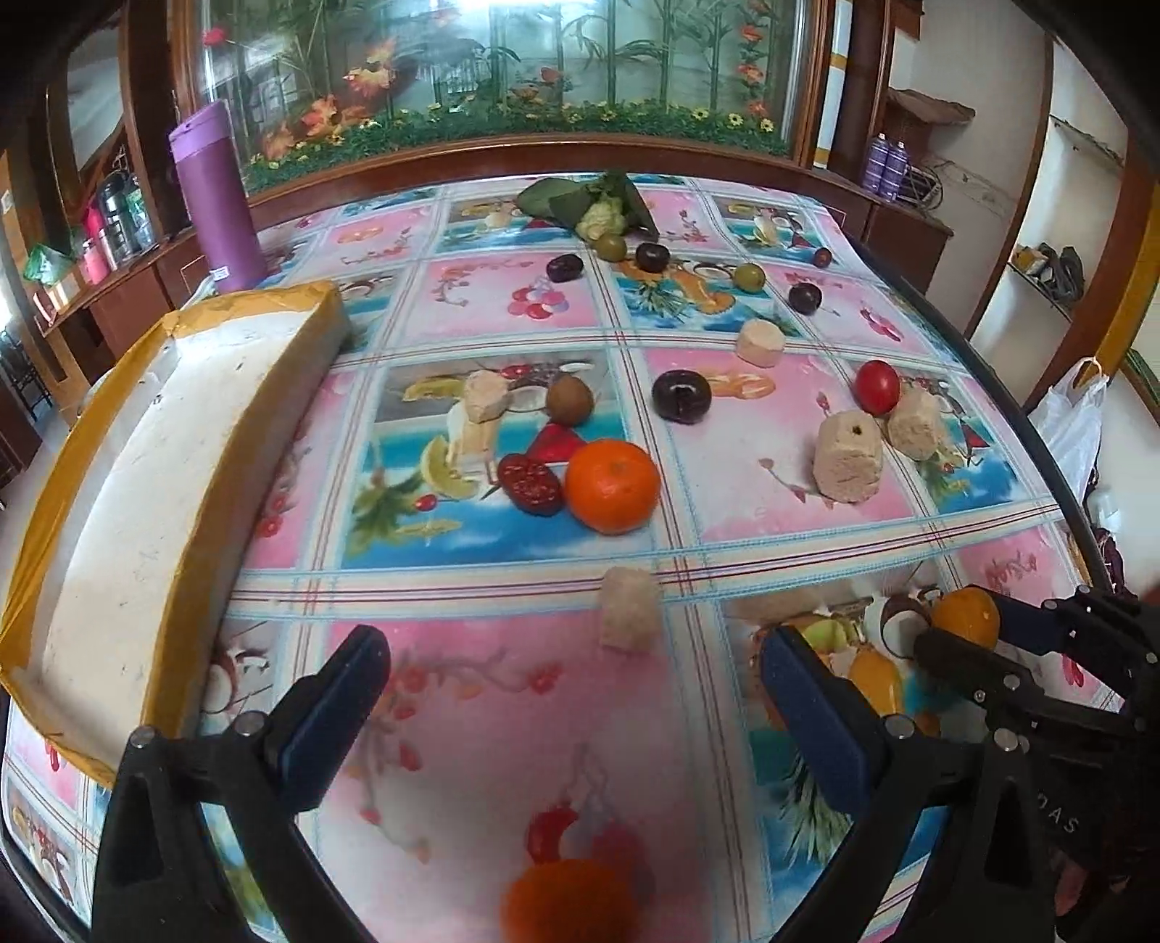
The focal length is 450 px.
Since the orange at (610,479) won't move, the red tomato at (876,381) must go to the left in the image to meet it.
From the camera's view, relative to the beige corn-like chunk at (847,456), the orange at (610,479) is on the left.
